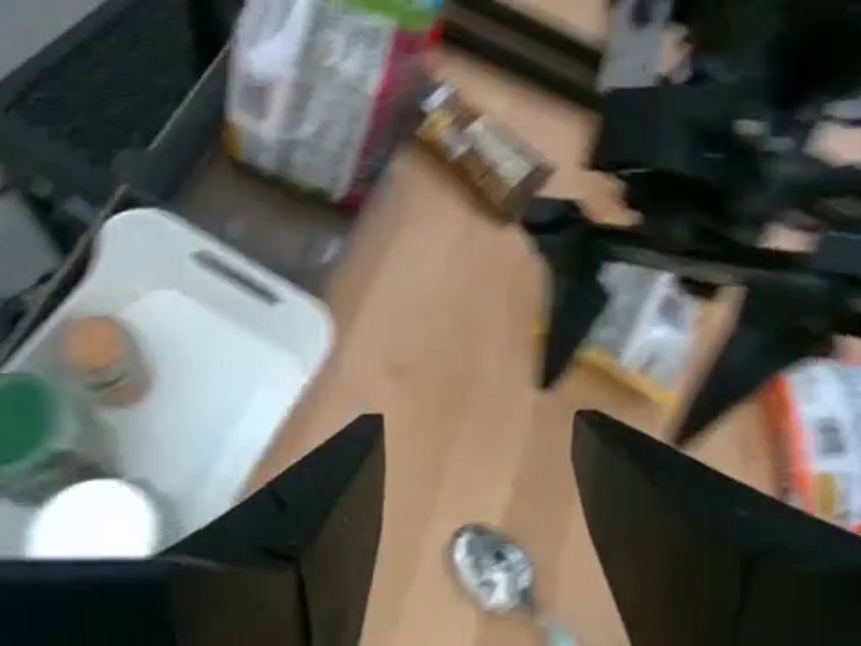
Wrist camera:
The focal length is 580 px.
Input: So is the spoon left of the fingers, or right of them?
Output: Right.
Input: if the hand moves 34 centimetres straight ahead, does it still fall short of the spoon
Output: No.
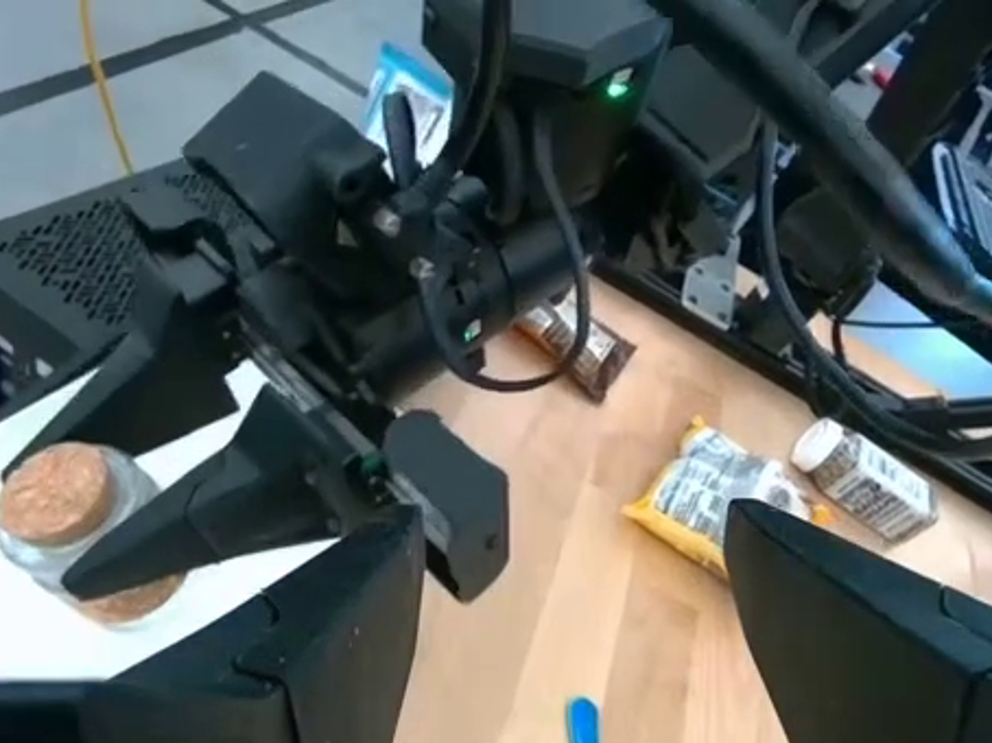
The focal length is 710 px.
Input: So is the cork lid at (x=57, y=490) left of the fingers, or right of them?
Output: Left.
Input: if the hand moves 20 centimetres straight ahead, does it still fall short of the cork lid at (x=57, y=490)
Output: No.
